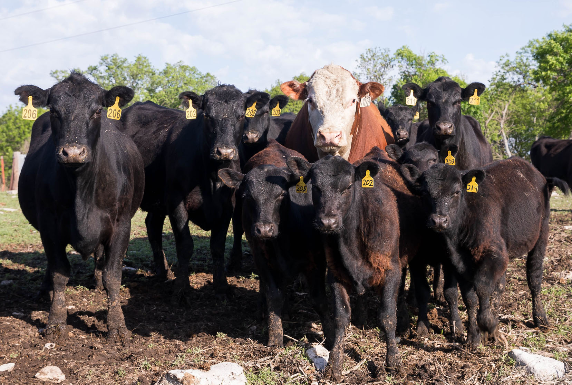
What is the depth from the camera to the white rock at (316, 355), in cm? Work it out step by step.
Opposite edges: (308, 349), (323, 370)
Real size parallel to the image plane ≈ 24.4 cm
Apparent size = √((323 - 308)² + (370 - 349)²) = 26 px
Focal length ≈ 490 px
Depth = focal length · real size / apparent size = 490 · 24.4 / 26 = 459.8 cm
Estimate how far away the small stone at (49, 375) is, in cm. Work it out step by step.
Opposite edges: (36, 373), (65, 378)
Real size parallel to the image plane ≈ 26.5 cm
Apparent size = √((65 - 36)² + (378 - 373)²) = 29 px
Depth = focal length · real size / apparent size = 490 · 26.5 / 29 = 447.8 cm
